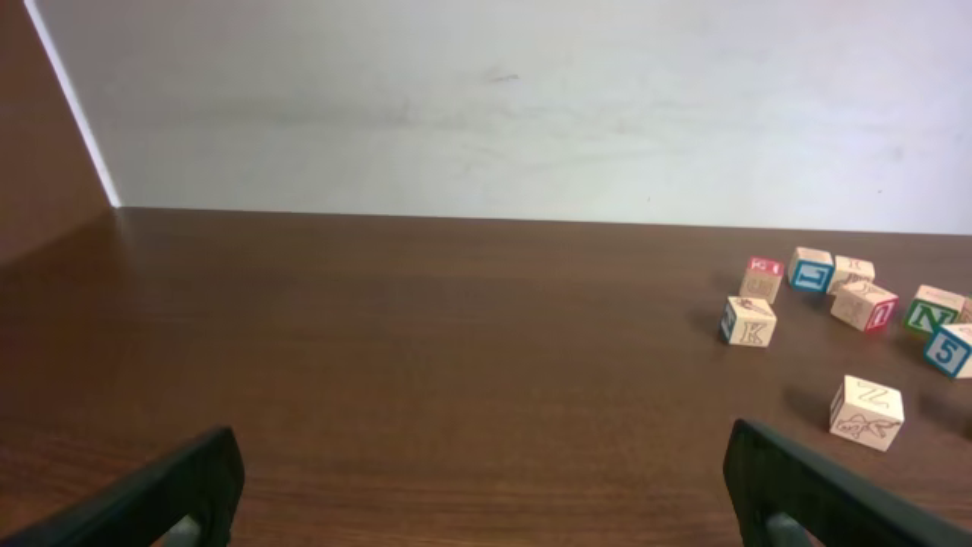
From where the picture was taken, the pale block at 764,271 is about 18 in away.
Measured sideways from the fingers, the position of the pale block at 764,271 is 10 in to the right.
